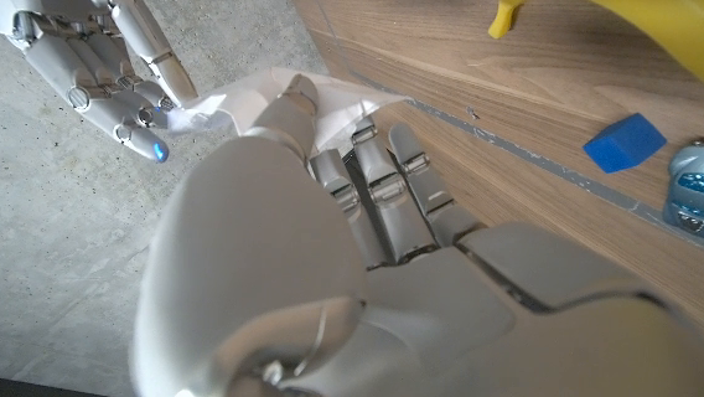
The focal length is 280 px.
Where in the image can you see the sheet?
(255,94)

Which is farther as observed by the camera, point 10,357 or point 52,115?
point 10,357

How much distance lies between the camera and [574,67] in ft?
0.73

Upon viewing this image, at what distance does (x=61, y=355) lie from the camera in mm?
968

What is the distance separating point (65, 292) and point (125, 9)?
1167mm

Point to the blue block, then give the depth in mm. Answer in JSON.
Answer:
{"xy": [625, 142], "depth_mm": 203}

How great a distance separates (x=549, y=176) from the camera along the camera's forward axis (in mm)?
321

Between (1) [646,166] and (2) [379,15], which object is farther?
(2) [379,15]

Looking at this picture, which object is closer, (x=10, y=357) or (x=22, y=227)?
(x=22, y=227)

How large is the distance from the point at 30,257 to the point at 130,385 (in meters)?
0.72

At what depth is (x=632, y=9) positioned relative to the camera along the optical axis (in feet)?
0.48

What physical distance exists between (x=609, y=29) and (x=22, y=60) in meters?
1.03

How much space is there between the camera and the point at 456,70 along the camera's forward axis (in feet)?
1.13

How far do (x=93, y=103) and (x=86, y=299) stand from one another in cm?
112.5

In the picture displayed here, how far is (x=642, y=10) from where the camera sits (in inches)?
5.65

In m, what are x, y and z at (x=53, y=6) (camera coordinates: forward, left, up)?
(0.162, 0.188, 0.111)

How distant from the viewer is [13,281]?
2.580 feet

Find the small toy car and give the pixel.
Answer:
(700, 186)

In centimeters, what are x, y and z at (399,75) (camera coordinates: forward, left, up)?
(48.0, -8.0, 19.4)

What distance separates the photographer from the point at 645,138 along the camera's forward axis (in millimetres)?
202
